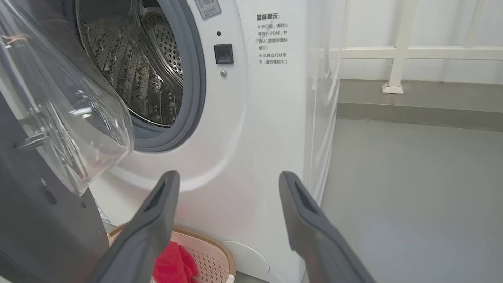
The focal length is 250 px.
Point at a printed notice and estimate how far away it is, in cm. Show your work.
Location: (272, 38)
Opposite edges: (271, 64), (273, 13)
Size in the image = sqrt((273 - 271)**2 + (64 - 13)**2) = 51 px
Physical size ~ 4.6 cm
Depth = focal length * physical size / size in the image = 250 * 4.6 / 51 = 22.5 cm
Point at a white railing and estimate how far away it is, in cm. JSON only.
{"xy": [402, 52], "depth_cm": 83.6}
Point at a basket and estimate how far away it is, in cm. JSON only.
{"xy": [211, 254], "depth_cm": 43.1}
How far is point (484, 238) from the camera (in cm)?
50.1
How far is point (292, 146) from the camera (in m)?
0.282
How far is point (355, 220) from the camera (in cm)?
58.5
